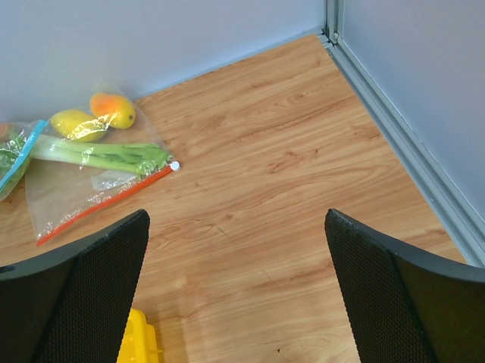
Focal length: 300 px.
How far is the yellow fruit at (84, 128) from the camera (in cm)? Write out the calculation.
Real size ≈ 10.2 cm
Endpoints: (53, 116), (102, 135)
Size in the image = √((102 - 53)² + (135 - 116)²) = 53 px
Depth = focal length · real size / size in the image = 300 · 10.2 / 53 = 57.7 cm
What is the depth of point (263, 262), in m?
0.40
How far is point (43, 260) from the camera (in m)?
0.09
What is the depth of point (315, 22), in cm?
61.3
